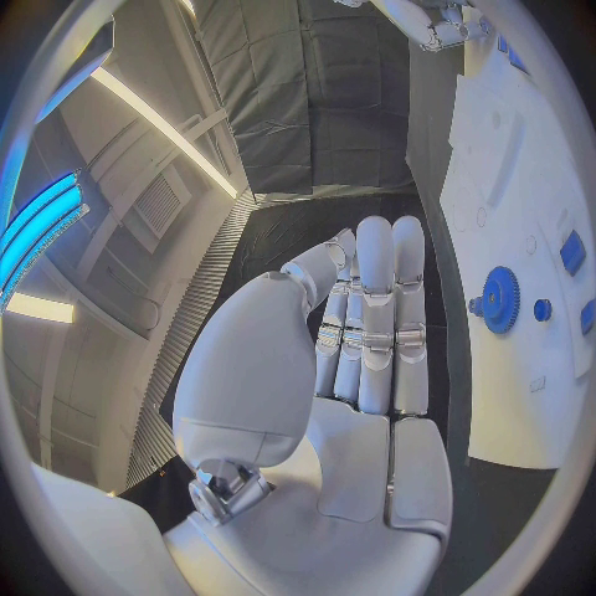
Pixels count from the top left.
the spot at pixel (316,123) depth (from camera): 0.9 metres.
viewer distance to the spot at pixel (180,176): 1.5 metres.
the spot at pixel (442,361) ↔ the spot at pixel (316,123) distance: 1.3 metres.
lens-to-spot at pixel (180,250) distance: 1.5 metres.
which farther the spot at pixel (169,342) vs the spot at pixel (227,139): The spot at pixel (227,139).
the spot at pixel (195,198) camera range: 1.8 metres.
